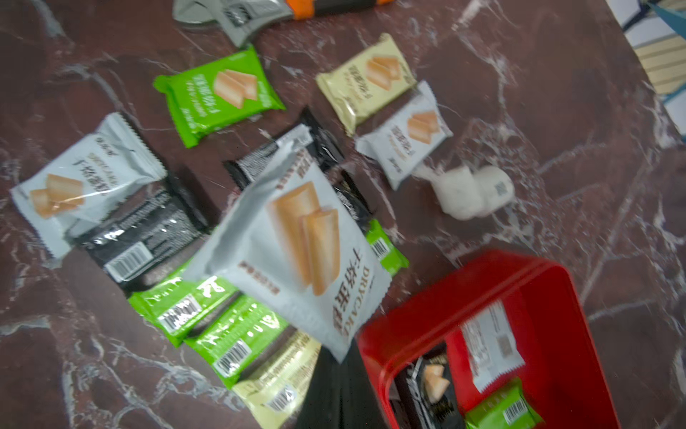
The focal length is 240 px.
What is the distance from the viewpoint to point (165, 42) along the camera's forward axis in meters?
0.191

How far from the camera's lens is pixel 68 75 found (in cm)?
17.8

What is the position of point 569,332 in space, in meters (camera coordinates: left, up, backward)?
(-0.216, -0.105, -0.223)

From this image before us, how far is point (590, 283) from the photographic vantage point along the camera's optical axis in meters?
0.285

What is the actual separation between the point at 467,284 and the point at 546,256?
129mm

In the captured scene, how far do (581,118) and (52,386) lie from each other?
1.813 ft

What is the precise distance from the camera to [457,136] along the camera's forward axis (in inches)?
9.69

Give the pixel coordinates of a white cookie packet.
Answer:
(292, 256)

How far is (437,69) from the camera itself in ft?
0.790

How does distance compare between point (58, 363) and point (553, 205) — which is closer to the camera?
point (58, 363)

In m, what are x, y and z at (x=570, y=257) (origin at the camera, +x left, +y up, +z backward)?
(-0.271, -0.051, -0.278)

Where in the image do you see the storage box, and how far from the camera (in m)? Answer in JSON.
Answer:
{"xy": [557, 283], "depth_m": 0.213}

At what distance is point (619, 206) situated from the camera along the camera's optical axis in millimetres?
293

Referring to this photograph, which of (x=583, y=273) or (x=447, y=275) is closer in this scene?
(x=447, y=275)

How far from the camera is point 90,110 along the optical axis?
0.594 feet

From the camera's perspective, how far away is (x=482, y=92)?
0.251 meters

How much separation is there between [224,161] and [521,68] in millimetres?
316

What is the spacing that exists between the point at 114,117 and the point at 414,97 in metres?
0.242

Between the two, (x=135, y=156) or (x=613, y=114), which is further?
(x=613, y=114)
